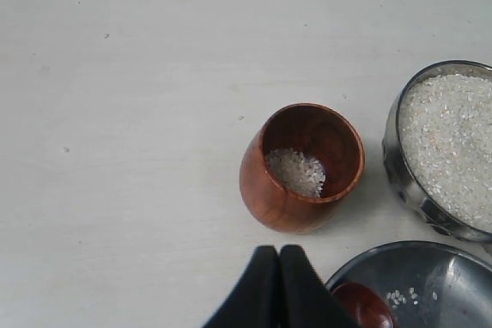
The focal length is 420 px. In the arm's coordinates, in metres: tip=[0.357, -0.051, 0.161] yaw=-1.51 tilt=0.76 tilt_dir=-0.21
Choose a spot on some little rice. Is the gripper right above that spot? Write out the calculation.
Little rice: at (296, 172)
Where the gripper would land: (209, 307)
Gap right in the image: about 0.055 m
Gap up in the image: about 0.091 m
Image right, in the arm's axes = (cos(yaw), sin(yaw)) = (cos(-1.51), sin(-1.51)) = (0.061, -0.998)
Image up, in the arm's axes = (-sin(yaw), cos(yaw)) = (0.998, 0.061)
Move = gap right * image right + gap up * image up = 0.055 * (0.061, -0.998) + 0.091 * (0.998, 0.061) = (0.094, -0.049) m
Target = tip + move = (0.357, -0.051) + (0.094, -0.049) = (0.451, -0.100) m
Distance to move = sqrt(0.094^2 + (-0.049)^2) = 0.106 m
Lined up (within 0.02 m)? 0.106 >= 0.02, so no
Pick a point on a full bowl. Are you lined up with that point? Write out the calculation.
Full bowl: at (403, 189)
Where the gripper would land: (209, 307)
Gap right in the image: about 0.123 m
Gap up in the image: about 0.077 m
Image right, in the arm's axes = (cos(yaw), sin(yaw)) = (cos(-1.51), sin(-1.51)) = (0.061, -0.998)
Image up, in the arm's axes = (-sin(yaw), cos(yaw)) = (0.998, 0.061)
Move = gap right * image right + gap up * image up = 0.123 * (0.061, -0.998) + 0.077 * (0.998, 0.061) = (0.084, -0.118) m
Target = tip + move = (0.357, -0.051) + (0.084, -0.118) = (0.441, -0.169) m
Distance to move = sqrt(0.084^2 + (-0.118)^2) = 0.145 m
Lined up (within 0.02 m)? 0.145 >= 0.02, so no
